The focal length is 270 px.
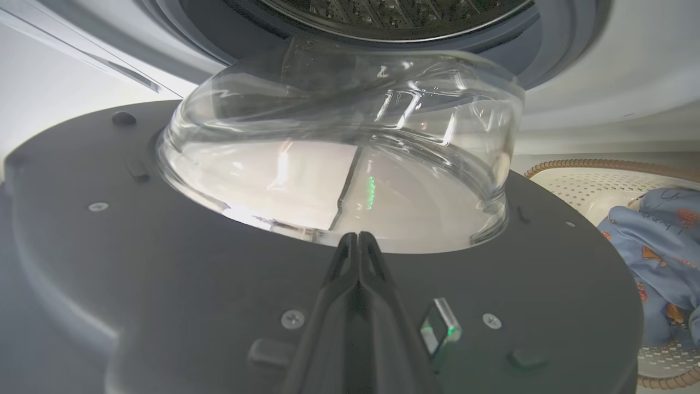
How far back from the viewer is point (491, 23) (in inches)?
12.28

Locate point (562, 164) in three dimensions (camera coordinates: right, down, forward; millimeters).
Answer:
(326, -47, 402)

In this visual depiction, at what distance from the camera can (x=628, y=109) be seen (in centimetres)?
24.2

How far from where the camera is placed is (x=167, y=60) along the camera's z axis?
0.276m

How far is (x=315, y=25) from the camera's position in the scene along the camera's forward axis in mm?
337

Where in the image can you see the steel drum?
(394, 10)

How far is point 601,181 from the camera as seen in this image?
39.9 cm

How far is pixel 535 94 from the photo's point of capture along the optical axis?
0.920 ft

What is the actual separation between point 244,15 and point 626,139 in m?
0.441

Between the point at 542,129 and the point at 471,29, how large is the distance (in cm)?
16.4

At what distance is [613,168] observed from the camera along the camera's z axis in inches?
14.18

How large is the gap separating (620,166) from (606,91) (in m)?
0.187

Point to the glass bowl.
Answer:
(339, 136)

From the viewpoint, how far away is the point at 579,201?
1.419 feet

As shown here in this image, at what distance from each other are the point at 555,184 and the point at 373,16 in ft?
1.242

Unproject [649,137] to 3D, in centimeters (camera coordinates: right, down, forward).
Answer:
(32.9, -6.4, 27.7)
